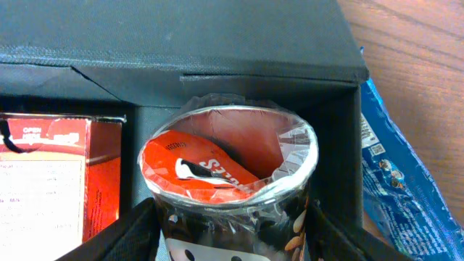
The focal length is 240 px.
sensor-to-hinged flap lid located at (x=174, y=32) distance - 4 in
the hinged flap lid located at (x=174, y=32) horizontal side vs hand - left
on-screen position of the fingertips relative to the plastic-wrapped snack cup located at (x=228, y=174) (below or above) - below
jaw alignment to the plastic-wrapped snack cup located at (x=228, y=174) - left by 0 in, up by 1 in
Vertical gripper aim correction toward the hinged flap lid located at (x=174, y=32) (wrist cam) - up
